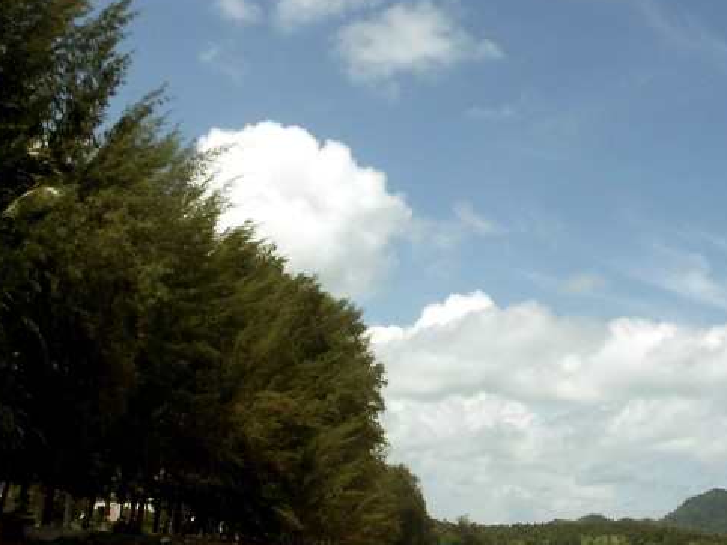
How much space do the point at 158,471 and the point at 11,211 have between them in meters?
22.3

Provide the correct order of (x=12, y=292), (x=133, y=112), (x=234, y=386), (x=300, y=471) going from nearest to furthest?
(x=12, y=292) < (x=133, y=112) < (x=234, y=386) < (x=300, y=471)

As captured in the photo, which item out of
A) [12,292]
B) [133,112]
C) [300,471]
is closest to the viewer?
[12,292]

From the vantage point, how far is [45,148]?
26941mm

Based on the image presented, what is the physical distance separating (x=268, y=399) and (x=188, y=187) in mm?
12805

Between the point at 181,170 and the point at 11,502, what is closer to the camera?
the point at 181,170

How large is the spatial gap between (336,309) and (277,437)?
1939 centimetres

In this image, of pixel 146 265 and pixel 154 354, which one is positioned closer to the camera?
pixel 146 265

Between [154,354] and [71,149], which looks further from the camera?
[154,354]

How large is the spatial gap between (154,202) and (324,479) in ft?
93.0

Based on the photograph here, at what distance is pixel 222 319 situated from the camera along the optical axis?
1492 inches

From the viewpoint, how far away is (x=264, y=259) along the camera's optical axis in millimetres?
49970

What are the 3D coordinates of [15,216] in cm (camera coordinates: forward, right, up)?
(2426, -783, 131)

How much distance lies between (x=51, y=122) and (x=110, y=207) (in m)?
2.96

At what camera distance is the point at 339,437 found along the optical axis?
55.3 metres

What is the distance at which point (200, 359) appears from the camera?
3669 centimetres

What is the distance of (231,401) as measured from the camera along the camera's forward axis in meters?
40.4

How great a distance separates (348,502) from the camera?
61.4 meters

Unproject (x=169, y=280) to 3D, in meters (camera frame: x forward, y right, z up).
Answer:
(32.02, -5.83, -0.23)

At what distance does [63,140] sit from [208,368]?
1258cm

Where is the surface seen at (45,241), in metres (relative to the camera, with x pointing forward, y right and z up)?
(24.32, -7.18, 0.73)

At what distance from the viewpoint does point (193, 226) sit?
33.0 m

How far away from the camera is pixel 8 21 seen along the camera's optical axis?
25.1 meters
